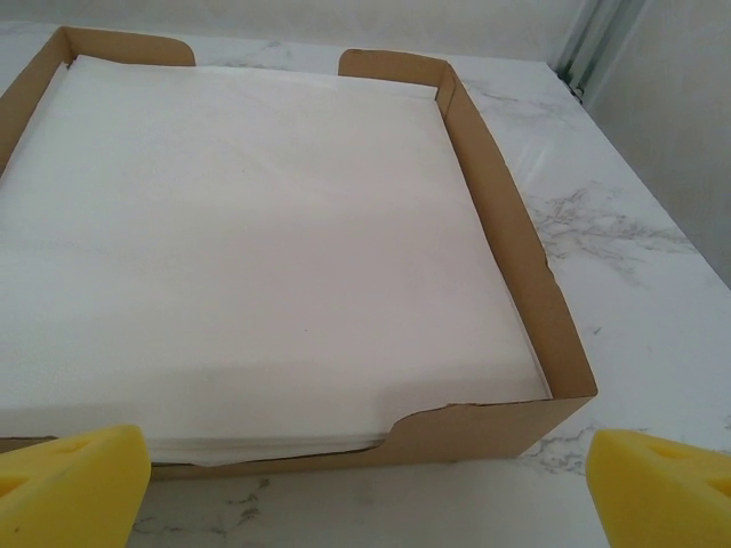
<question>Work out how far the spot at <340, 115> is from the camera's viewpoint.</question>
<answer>roughly 23 cm</answer>
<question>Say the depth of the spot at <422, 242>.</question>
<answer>roughly 19 cm</answer>
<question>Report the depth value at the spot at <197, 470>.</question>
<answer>roughly 14 cm</answer>
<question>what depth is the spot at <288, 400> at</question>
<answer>roughly 14 cm</answer>
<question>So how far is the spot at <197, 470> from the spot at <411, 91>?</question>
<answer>roughly 23 cm</answer>
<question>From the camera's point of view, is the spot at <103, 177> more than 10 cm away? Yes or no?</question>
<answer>yes</answer>
